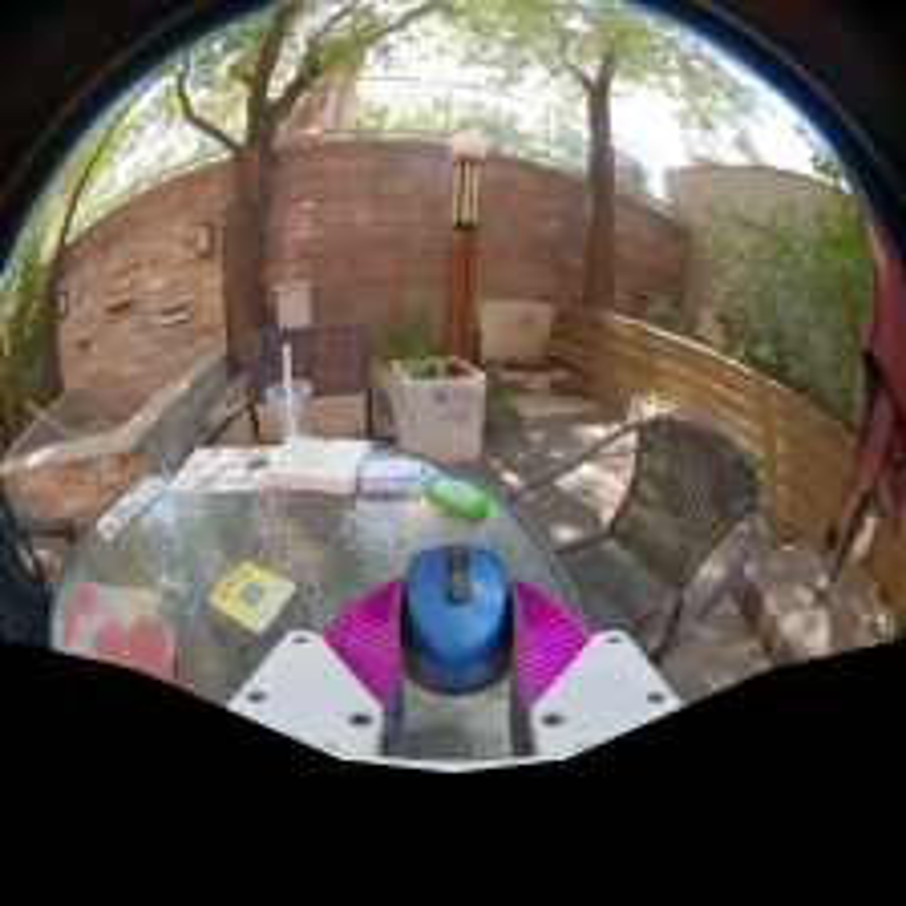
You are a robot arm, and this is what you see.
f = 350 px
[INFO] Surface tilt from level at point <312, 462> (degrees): 2
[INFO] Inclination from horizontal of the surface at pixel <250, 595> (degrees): 0
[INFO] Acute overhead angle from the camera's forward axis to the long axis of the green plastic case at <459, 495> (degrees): 76
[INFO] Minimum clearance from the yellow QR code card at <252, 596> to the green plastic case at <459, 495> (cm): 23.3
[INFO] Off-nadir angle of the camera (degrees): 60
